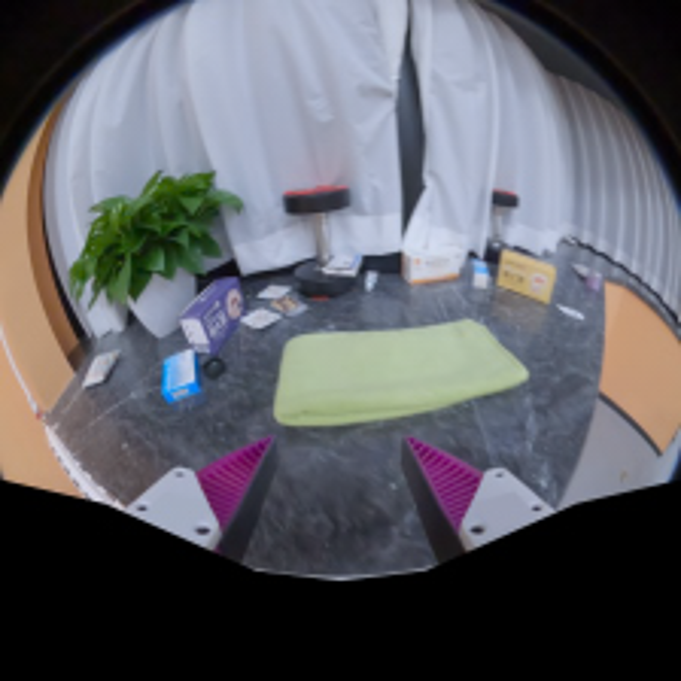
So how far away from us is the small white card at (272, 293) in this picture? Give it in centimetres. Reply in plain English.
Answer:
From the viewpoint of this photo, the small white card at (272, 293) is 70.2 centimetres away.
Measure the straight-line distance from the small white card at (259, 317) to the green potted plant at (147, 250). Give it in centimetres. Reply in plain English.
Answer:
The estimated distance from the green potted plant at (147, 250) to the small white card at (259, 317) is 30.8 centimetres.
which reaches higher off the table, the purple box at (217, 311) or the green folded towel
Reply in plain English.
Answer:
The one that's taller is the purple box.
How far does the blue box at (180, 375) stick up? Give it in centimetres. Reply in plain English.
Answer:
The blue box at (180, 375) stands 2.7 centimetres high.
